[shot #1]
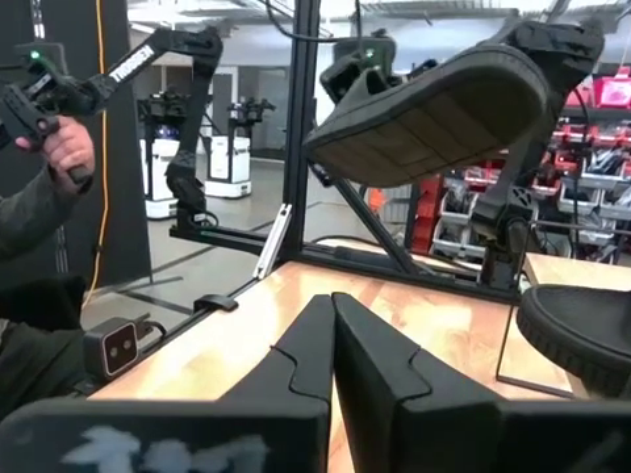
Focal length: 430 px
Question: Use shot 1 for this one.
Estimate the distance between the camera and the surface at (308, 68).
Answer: 712 mm

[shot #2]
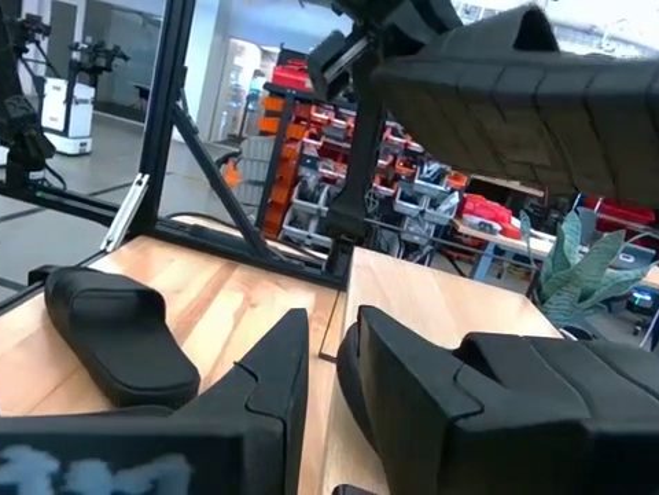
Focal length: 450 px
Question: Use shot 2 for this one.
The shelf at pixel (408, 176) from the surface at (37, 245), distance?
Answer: 2173 mm

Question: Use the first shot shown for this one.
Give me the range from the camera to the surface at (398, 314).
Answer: 614 mm

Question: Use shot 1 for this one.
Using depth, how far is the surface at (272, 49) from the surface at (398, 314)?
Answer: 4629 mm

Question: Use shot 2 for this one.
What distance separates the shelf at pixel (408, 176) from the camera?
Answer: 2286 mm

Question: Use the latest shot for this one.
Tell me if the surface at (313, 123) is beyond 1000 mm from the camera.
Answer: yes

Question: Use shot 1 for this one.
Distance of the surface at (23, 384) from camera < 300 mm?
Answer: no

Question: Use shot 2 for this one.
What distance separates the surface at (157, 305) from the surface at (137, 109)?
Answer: 4688 mm

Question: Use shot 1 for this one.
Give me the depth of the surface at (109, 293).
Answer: 2563 mm

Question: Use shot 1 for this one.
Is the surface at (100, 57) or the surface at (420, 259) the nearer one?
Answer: the surface at (420, 259)

